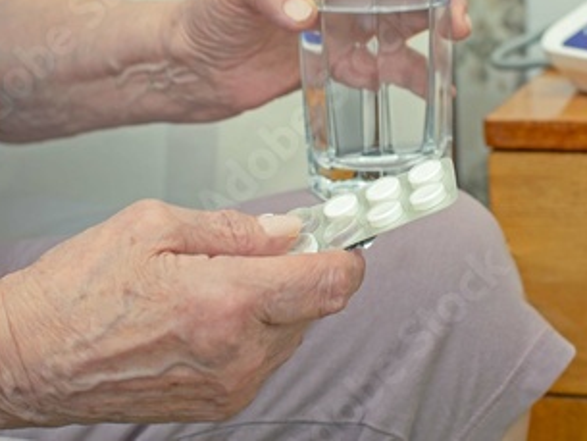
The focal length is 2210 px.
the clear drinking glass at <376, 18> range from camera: 38.7 inches
